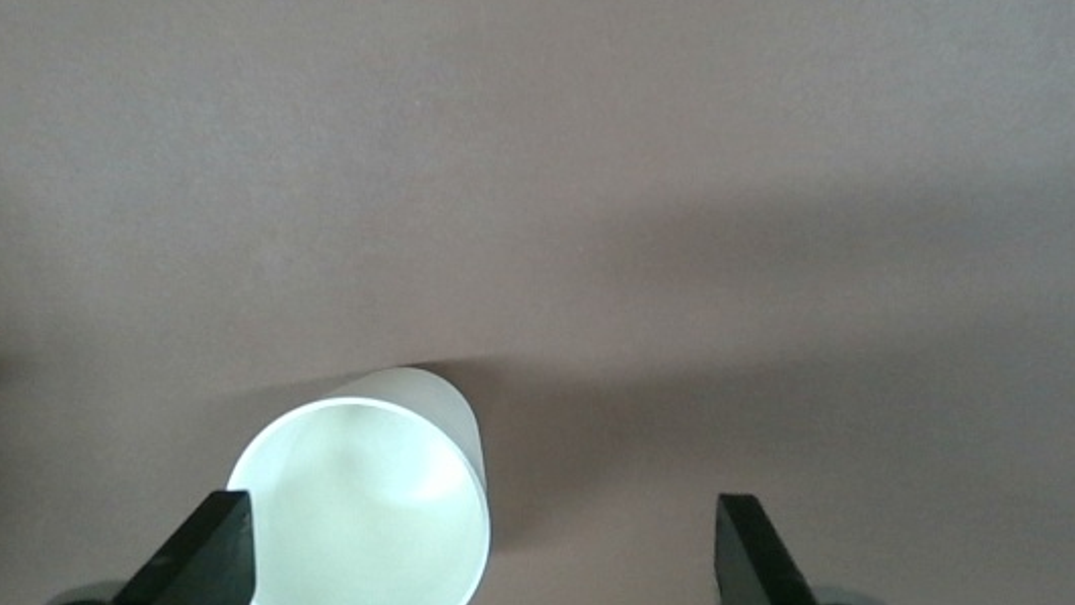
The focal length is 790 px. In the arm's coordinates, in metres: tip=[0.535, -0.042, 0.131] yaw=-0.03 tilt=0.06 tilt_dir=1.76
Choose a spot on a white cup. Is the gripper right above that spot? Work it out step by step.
White cup: at (362, 480)
Going straight down, the gripper lands at: (512, 390)
Gap right in the image ≈ -0.059 m
Gap up in the image ≈ -0.034 m
Image right, in the arm's axes = (cos(yaw), sin(yaw)) = (cos(-0.03), sin(-0.03)) = (1.000, -0.030)
Image up, in the arm's axes = (-sin(yaw), cos(yaw)) = (0.030, 1.000)
Move = gap right × image right + gap up × image up = -0.059 × (1.000, -0.030) + (-0.034) × (0.030, 1.000) = (-0.060, -0.032) m
Target = tip + move = (0.535, -0.042) + (-0.060, -0.032) = (0.475, -0.074) m
Length of the move = √((-0.060)² + (-0.032)²) = 0.068 m
Lined up (within 0.02 m)? 0.068 ≥ 0.02, so no
